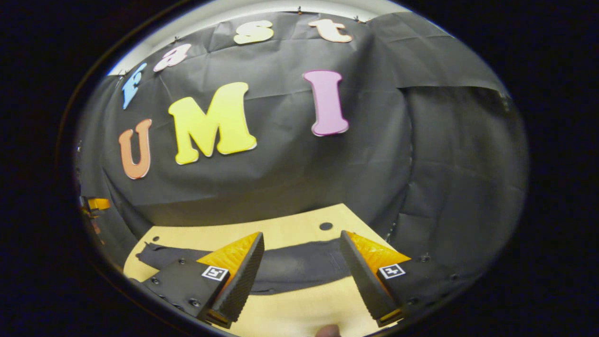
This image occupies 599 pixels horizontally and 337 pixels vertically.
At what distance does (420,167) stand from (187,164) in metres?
1.10

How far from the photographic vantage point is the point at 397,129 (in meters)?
0.63

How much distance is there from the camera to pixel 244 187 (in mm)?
559

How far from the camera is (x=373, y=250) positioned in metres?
0.09

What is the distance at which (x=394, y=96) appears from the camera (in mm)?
597

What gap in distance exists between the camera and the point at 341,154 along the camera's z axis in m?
0.62

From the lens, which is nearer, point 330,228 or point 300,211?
point 330,228

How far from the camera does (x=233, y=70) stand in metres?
0.47

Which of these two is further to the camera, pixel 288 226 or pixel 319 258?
pixel 288 226

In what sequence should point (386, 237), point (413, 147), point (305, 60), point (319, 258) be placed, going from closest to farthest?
point (319, 258)
point (305, 60)
point (413, 147)
point (386, 237)

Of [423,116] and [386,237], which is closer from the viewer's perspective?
[423,116]

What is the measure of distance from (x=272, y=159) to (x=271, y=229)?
0.32m

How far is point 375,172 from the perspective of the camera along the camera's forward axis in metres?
0.67

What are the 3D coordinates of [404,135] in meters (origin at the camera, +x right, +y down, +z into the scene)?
(0.544, -0.202, 0.637)

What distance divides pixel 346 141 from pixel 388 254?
1.915 ft

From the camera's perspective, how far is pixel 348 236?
4.97 inches

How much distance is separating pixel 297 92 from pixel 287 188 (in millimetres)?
441

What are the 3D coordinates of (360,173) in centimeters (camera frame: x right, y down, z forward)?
(28.4, 2.3, 67.0)

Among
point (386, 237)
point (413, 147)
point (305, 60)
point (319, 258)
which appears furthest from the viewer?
point (386, 237)

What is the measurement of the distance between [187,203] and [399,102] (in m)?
1.17

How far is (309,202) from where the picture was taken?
657 mm

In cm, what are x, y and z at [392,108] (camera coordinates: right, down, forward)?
(47.2, -35.1, 61.3)

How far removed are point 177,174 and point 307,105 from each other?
0.62 m
